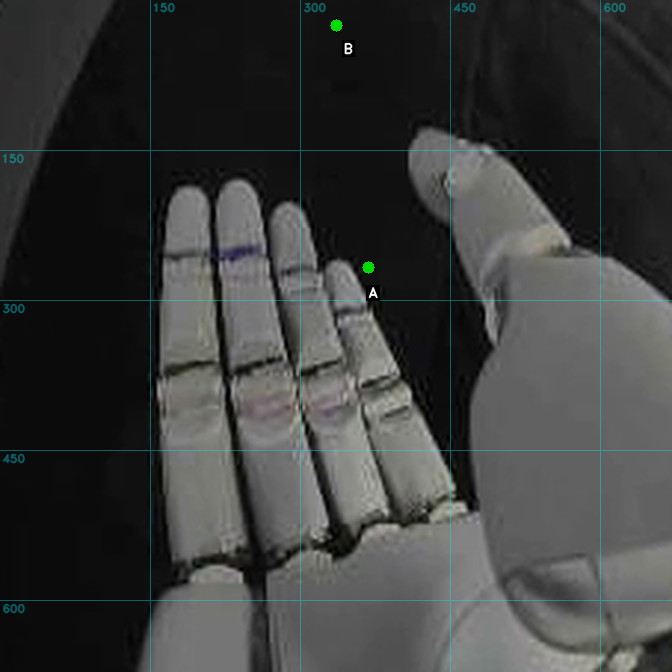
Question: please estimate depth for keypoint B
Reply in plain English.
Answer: 23.0 inches or so.

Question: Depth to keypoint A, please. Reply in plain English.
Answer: Keypoint A sits about 22.2 inches away.

